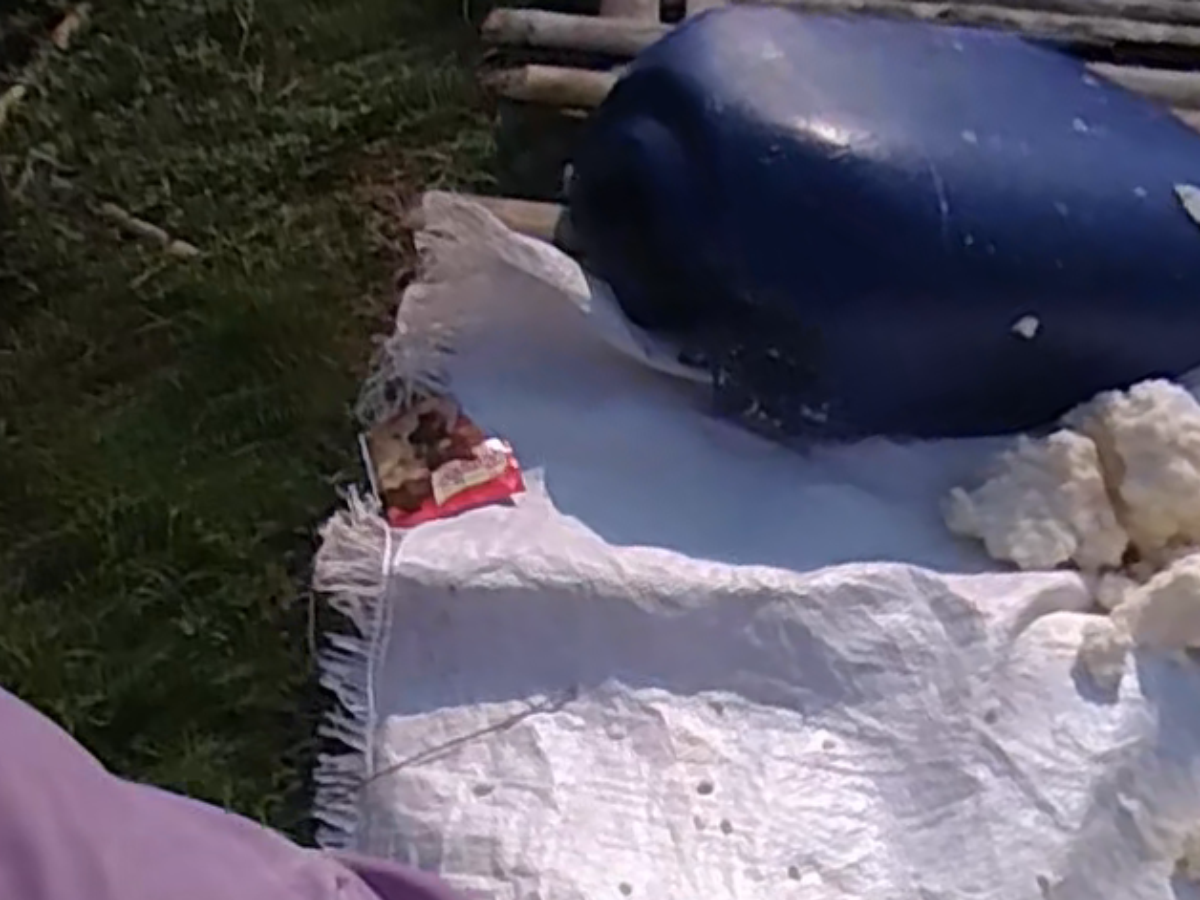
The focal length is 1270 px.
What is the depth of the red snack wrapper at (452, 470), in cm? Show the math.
Edge pixels: (371, 481), (512, 446)
Real span ≈ 8.0 cm
Span in pixels = sqrt((512 - 371)^2 + (481 - 446)^2) = 145 px
Distance from the camera = focal length * real span / span in pixels = 1270 * 8.0 / 145 = 70.1 cm
